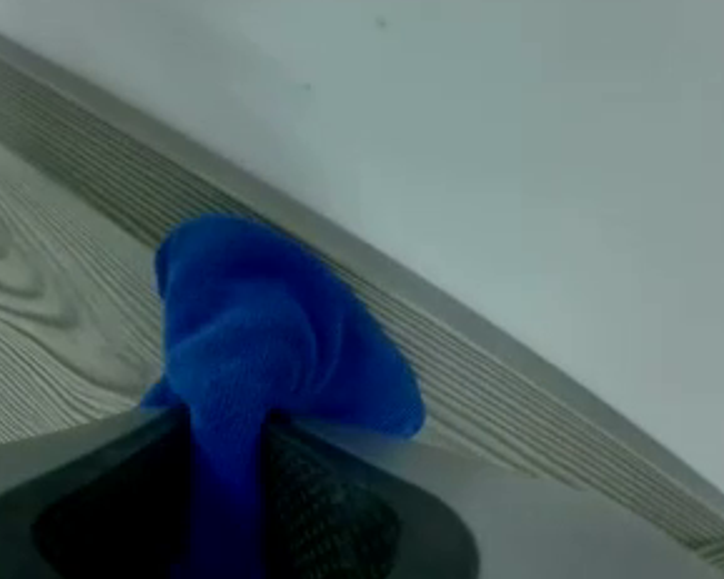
Farther one, the cloth located at column 279, row 342 or pixel column 66, row 447? Answer in a sentence.
=> The cloth located at column 279, row 342 is deeper.
camera to pixel column 136, row 449 distance pls
Answer in a sentence.
=> I'd say 71mm.
distance from the cloth located at column 279, row 342 to pixel column 514, row 434? Answer in a sentence.
=> They're about 91mm apart.
closer to camera: pixel column 454, row 63 or pixel column 514, row 434? Answer in a sentence.
=> That would be pixel column 454, row 63.
What's the length of the vector from pixel column 171, row 176 to pixel column 454, row 63? Tell me briefly.
=> Approximately 87mm.
Find the distance between pixel column 171, row 176 and the camera. Answer in a sentence.
=> The camera is 104mm from pixel column 171, row 176.
What is the distance between the camera and pixel column 321, row 269? Tell me briefly.
=> 114mm from the camera.
Next, the distance between pixel column 66, row 447 and pixel column 204, row 505. Tell me briefly.
=> Roughly 46mm.
